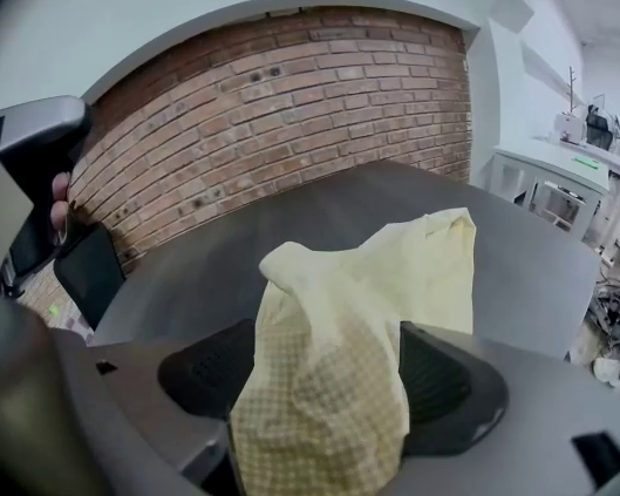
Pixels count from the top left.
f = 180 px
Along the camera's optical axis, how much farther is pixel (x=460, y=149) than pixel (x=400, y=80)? approx. 8.7in
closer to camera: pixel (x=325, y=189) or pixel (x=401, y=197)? pixel (x=401, y=197)
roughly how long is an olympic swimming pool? 50 metres
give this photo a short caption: gripper holding a pale yellow cloth
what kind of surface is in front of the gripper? it's a smooth, dark grey tabletop.
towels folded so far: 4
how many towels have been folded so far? 4 towels
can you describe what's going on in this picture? a gripper is holding a pale yellow cloth, part of it checked, over a dark grey table. behind the table there's a red brick wall framed by pale walls. off to the right is a bright room with a white cabinet and some clutter, and a bit of someone's hand shows on the left.
